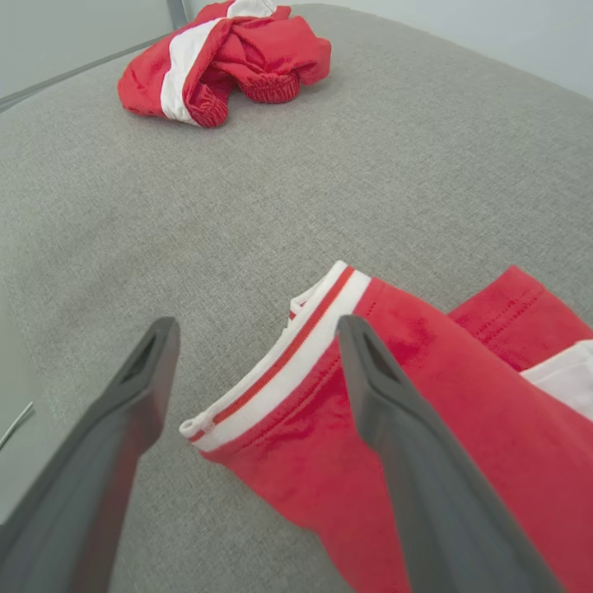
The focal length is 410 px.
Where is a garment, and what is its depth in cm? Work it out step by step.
Pixel: (246, 48)
Opposite edges: (120, 99), (310, 30)
Size in the image = √((310 − 120)² + (99 − 30)²) = 202 px
Physical size ≈ 16.8 cm
Depth = focal length × physical size / size in the image = 410 × 16.8 / 202 = 34.1 cm
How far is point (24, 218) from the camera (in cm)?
31.8
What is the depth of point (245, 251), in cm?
25.0
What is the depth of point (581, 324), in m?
0.170
